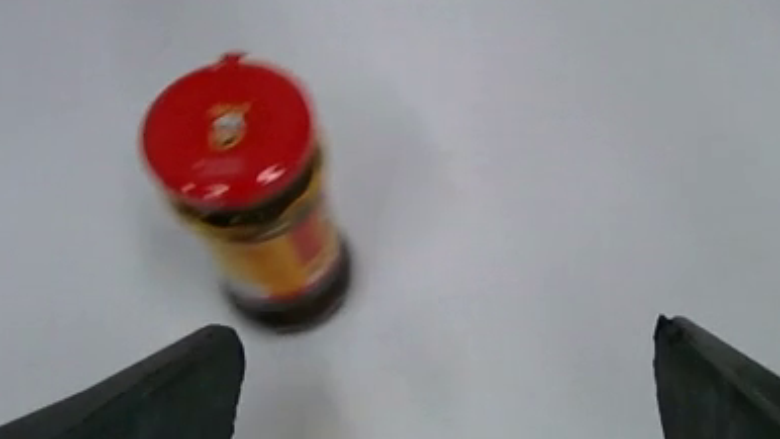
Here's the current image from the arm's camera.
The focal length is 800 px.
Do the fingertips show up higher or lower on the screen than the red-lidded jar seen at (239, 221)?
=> lower
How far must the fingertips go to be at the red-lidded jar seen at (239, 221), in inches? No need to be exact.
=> 7 in
